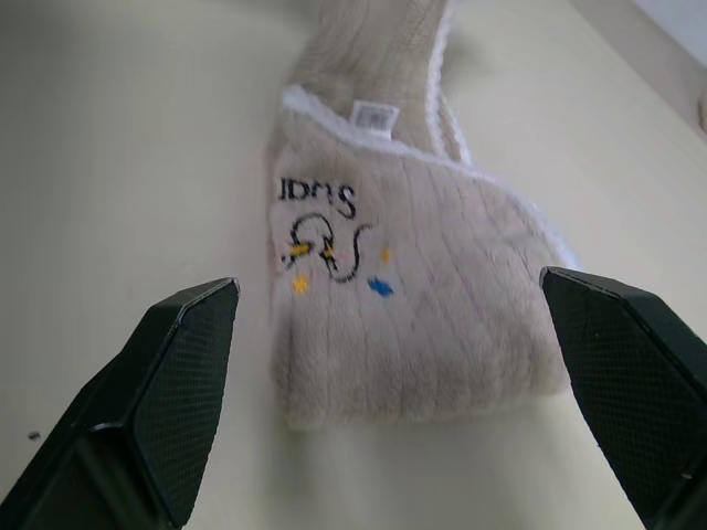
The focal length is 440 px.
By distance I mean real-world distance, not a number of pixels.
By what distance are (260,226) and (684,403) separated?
0.142 m

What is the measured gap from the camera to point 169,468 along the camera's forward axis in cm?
6.5

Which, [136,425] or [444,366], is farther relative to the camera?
[444,366]

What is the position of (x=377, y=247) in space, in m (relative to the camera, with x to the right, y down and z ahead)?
(0.011, -0.006, 0.167)

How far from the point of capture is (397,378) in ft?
0.464

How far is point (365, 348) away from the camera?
14.4 cm

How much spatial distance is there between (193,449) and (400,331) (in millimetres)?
86

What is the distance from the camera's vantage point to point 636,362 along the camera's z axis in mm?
70

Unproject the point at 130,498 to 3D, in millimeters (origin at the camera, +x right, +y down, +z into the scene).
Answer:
(-30, 33, 60)

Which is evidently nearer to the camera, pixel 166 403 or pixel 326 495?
pixel 166 403

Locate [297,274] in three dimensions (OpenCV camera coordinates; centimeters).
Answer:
(-1.8, 0.4, 15.7)

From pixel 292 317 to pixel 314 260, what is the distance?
0.025 m

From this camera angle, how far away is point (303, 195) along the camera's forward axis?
17.9 centimetres

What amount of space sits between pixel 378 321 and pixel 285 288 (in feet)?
0.112

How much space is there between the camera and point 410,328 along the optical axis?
147 millimetres

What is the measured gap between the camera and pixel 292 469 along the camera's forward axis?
13.0 centimetres

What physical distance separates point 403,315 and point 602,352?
76mm

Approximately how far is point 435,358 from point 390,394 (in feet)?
0.062

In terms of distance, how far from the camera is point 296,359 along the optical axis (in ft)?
0.460

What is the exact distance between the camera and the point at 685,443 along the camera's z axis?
2.38 inches
